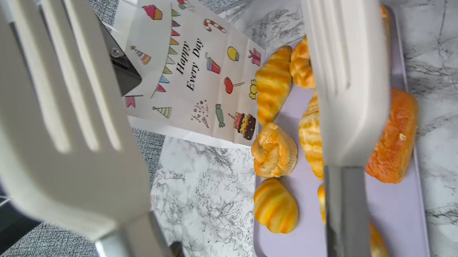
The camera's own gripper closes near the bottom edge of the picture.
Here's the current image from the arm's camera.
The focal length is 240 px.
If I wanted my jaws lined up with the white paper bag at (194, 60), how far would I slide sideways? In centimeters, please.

11.2 centimeters to the left

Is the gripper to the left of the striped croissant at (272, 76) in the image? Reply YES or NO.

YES

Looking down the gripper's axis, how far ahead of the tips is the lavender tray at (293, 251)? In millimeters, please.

189 millimeters

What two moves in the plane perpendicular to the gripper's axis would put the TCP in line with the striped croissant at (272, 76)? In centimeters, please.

2.1 centimeters to the right, 4.3 centimeters down

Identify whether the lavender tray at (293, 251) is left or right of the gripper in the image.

Right

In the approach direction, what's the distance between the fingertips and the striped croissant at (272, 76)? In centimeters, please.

36.7 centimeters

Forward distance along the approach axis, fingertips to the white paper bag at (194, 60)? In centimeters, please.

34.0 centimeters

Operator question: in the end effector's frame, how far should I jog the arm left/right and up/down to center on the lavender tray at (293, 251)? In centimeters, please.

5.1 centimeters to the right, 25.9 centimeters down

